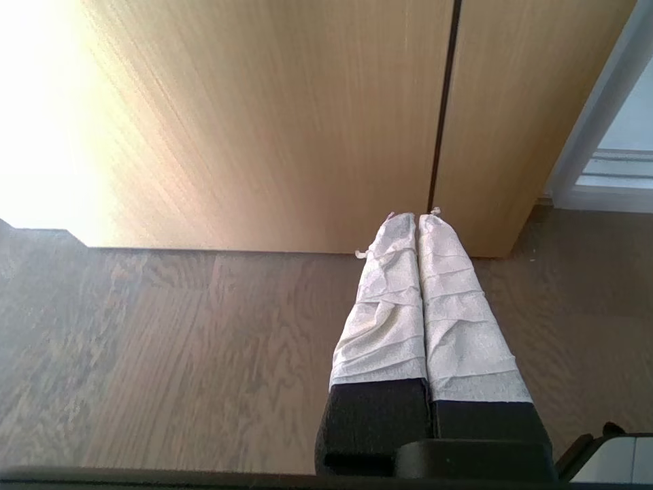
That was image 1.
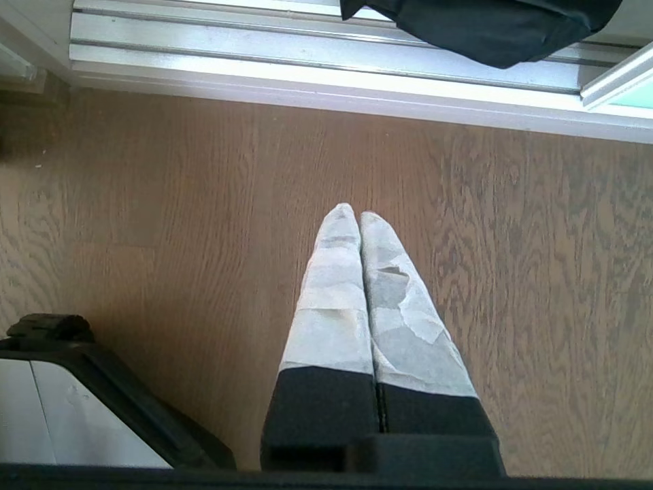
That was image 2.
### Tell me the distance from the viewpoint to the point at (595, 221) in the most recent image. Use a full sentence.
As far as I can tell, the point at (595, 221) in the most recent image is 24.5 in from the camera.

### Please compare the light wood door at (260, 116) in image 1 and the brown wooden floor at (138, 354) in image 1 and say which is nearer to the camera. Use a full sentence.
From the camera's viewpoint, the closer of the light wood door at (260, 116) in image 1 and the brown wooden floor at (138, 354) in image 1 is the light wood door.

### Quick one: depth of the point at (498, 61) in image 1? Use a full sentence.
The scene depth at the point at (498, 61) in image 1 is 16.7 in.

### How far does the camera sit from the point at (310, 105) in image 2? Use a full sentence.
Seen from the camera, the point at (310, 105) in image 2 lies at a depth of 23.8 in.

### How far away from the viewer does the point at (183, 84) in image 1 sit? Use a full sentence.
The point at (183, 84) in image 1 sits 19.5 in from the camera.

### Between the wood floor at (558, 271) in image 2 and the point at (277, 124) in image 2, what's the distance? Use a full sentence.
A straight line from the wood floor at (558, 271) in image 2 to the point at (277, 124) in image 2 would be 17.6 in long.

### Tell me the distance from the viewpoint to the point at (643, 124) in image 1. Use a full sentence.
Looking through the camera, the point at (643, 124) in image 1 is about 32.2 in away.

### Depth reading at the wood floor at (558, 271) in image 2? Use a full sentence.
The wood floor at (558, 271) in image 2 appears at a camera distance of 24.4 in.

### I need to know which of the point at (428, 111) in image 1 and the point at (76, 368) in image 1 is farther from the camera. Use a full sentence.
Given the point at (428, 111) in image 1 and the point at (76, 368) in image 1, the farther one from the lens is the point at (76, 368) in image 1.

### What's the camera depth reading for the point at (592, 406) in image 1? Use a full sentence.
The scene depth at the point at (592, 406) in image 1 is 25.7 in.

